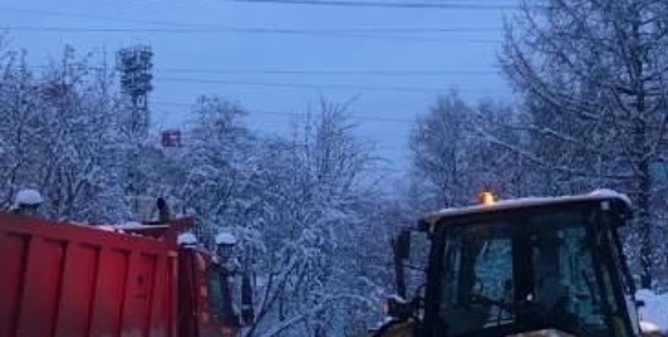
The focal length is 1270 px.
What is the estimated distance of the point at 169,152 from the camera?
30.2 metres

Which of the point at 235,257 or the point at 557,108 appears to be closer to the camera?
the point at 557,108

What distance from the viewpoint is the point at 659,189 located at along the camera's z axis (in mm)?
21786

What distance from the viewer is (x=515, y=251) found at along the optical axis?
10.5m

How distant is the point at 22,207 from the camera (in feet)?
40.3

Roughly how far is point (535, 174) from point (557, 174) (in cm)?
158

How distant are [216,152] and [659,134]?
1188cm

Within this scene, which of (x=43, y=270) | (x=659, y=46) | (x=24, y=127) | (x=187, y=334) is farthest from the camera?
(x=24, y=127)

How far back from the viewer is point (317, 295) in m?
30.1

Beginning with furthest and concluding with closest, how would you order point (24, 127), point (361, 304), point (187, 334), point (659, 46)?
point (361, 304) → point (24, 127) → point (659, 46) → point (187, 334)

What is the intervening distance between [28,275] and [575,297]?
464 centimetres

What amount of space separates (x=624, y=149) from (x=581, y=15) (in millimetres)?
2434

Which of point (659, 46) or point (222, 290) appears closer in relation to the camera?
point (222, 290)

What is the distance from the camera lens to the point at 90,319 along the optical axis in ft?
39.8

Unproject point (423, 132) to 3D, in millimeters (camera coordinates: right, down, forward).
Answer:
(3406, -1349, 48574)

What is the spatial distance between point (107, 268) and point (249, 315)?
3969mm

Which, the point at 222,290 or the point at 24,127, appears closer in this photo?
the point at 222,290

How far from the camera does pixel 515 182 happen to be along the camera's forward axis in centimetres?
2517

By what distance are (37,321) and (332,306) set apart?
19950 millimetres

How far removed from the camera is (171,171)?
98.4 feet

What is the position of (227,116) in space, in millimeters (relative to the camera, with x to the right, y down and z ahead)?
(-2573, -1260, 30859)

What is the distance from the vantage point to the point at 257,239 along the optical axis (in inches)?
1122

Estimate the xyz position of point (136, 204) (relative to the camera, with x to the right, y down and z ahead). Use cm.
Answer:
(-441, 80, 2830)
